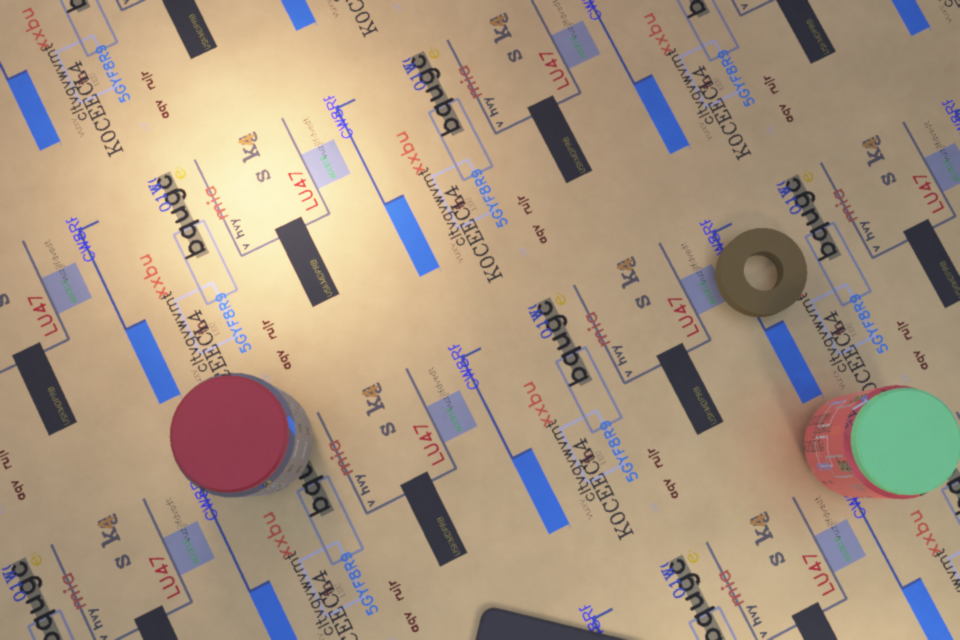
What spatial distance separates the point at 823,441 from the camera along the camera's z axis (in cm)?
95.2

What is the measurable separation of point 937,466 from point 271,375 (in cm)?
50.6

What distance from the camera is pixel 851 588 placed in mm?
995

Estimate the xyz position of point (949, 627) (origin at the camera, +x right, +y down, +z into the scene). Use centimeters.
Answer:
(37.1, 24.3, 99.4)

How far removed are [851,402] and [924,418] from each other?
56mm

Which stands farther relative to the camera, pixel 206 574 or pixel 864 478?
pixel 206 574

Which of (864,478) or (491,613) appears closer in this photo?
(864,478)

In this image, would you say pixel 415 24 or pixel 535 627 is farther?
pixel 415 24

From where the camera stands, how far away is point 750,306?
1.003m

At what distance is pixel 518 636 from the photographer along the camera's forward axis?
975mm

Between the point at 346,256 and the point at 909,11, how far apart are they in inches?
20.27

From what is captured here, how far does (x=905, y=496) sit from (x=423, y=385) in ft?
1.222

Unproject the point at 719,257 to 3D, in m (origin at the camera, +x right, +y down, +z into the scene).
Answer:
(0.194, -0.051, 1.020)

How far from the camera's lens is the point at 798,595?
39.11 inches

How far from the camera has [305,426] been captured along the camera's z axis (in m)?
0.946

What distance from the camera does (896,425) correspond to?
88.7 cm

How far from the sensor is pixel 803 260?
1.009 metres

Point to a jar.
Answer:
[883,443]
